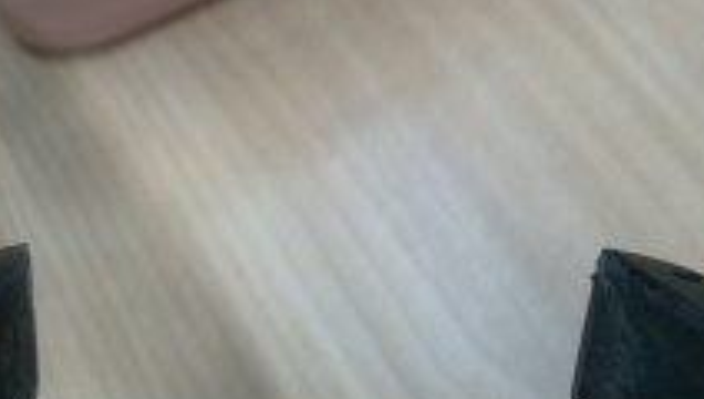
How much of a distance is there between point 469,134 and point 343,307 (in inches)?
2.33

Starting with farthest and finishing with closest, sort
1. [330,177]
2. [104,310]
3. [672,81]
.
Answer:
[672,81], [330,177], [104,310]

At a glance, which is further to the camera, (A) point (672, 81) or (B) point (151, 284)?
(A) point (672, 81)

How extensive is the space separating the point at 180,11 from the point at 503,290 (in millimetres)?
123

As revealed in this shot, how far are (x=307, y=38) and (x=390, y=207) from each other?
6.0 centimetres

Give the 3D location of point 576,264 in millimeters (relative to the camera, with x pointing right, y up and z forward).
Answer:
(51, -15, 177)

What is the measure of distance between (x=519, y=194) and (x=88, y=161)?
0.111 m

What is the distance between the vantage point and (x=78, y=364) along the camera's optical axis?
0.512 ft

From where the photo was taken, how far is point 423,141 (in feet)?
0.637

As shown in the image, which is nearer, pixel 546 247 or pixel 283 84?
pixel 546 247

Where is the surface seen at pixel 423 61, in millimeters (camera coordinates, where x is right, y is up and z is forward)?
(19, 38, 208)

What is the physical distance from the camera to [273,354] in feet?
0.527

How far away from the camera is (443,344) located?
16.4 cm

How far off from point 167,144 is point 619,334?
0.131 metres

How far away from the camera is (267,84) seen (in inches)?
7.96

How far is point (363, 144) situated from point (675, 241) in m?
0.077

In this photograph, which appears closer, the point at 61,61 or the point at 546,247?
the point at 546,247

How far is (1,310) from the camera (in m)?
0.079

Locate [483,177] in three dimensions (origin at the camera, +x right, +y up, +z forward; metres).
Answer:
(0.032, 0.005, 0.189)

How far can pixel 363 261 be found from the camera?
0.175 m

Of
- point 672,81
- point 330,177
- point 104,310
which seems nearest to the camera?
point 104,310

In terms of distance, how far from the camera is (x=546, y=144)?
0.640ft

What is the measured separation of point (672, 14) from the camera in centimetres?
22.0
